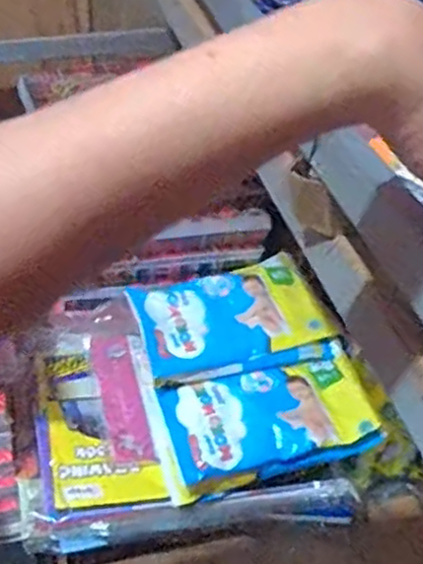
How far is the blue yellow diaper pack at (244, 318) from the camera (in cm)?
75.6
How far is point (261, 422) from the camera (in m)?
0.66
